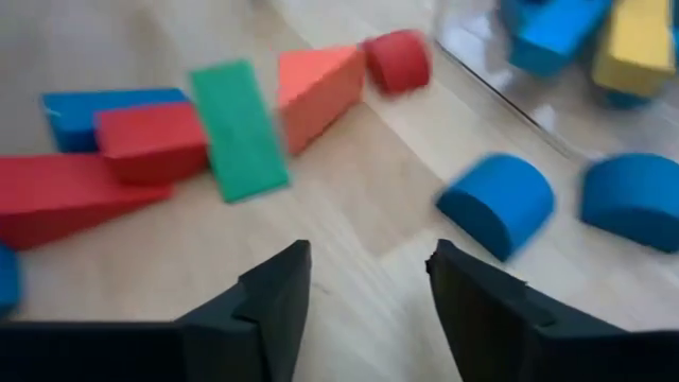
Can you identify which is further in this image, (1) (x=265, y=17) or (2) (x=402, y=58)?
(1) (x=265, y=17)

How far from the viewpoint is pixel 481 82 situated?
0.655ft

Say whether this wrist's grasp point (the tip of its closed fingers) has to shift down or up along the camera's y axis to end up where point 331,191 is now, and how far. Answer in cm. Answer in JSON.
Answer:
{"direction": "up", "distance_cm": 1.9}

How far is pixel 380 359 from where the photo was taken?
0.377 feet

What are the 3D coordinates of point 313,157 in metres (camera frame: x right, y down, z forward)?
(-0.013, -0.017, 0.165)

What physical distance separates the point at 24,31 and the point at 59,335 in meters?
0.283

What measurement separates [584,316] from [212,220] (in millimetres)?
129

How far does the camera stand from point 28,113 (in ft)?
0.587

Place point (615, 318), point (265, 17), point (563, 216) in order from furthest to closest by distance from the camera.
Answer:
point (265, 17)
point (563, 216)
point (615, 318)

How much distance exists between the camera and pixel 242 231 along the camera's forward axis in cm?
14.2

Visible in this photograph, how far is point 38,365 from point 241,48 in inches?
8.33

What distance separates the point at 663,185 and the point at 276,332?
0.501 feet

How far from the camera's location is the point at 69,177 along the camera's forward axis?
135mm

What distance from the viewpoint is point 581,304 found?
126mm

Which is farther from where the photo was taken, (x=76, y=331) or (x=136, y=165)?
(x=136, y=165)

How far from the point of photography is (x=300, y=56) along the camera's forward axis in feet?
0.529

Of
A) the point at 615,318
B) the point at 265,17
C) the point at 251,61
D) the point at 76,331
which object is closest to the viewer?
the point at 76,331

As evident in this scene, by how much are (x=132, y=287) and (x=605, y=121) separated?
0.234 m

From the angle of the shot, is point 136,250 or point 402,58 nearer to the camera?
point 136,250

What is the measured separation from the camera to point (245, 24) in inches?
9.04

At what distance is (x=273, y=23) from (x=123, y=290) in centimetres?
18.6

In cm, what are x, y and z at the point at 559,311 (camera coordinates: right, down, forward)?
(4.0, 2.2, 6.3)

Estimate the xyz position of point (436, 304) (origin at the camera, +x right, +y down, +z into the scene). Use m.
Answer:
(0.028, 0.032, 0.099)

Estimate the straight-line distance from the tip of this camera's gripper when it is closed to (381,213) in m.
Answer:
0.040

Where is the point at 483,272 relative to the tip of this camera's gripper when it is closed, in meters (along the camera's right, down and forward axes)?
(0.023, 0.000, -0.029)

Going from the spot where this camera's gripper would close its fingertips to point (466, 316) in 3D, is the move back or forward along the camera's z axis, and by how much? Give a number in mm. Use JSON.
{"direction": "back", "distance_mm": 28}

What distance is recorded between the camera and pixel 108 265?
13.2cm
